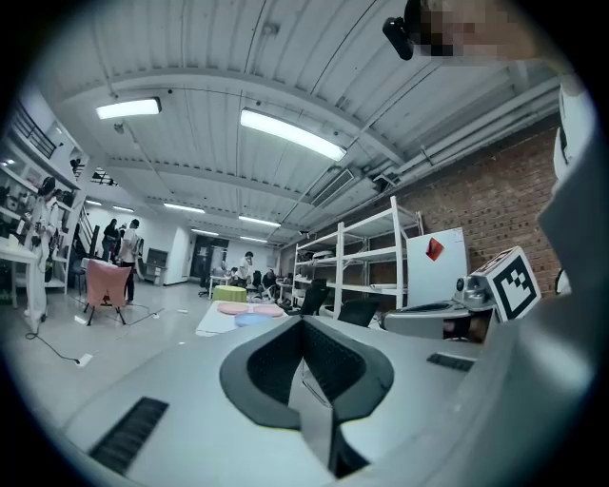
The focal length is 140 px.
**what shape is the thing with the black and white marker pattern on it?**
it's shaped like a cube, with flat square faces.

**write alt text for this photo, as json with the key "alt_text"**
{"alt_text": "fisheye view of a large workshop with bright ceiling lights, white shelving, a brick wall and a few people in the background"}

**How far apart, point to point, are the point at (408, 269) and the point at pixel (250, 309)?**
Between the point at (408, 269) and the point at pixel (250, 309), the distance is 4.9 feet.

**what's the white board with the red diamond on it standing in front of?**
a brick wall

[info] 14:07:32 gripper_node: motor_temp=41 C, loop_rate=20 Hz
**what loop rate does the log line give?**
20 hz

